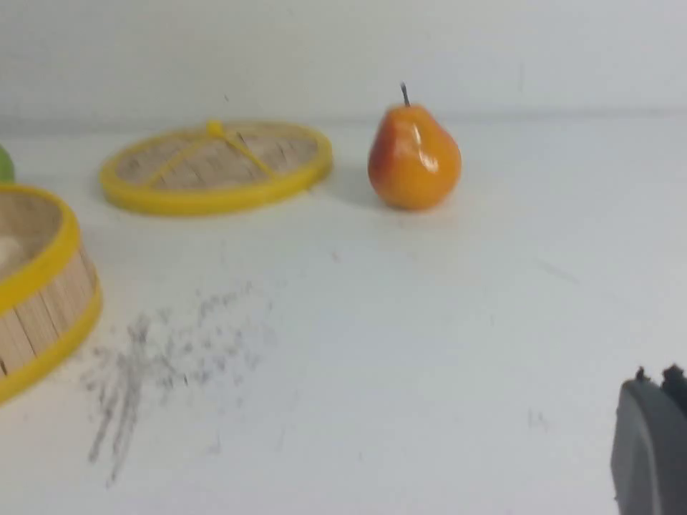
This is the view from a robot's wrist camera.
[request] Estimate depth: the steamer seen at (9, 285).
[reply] 14.6 inches
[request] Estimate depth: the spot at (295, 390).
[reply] 14.2 inches
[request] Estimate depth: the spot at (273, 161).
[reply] 24.3 inches
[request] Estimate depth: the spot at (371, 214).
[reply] 21.6 inches
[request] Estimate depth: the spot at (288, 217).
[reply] 22.1 inches
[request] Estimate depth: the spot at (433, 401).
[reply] 13.3 inches
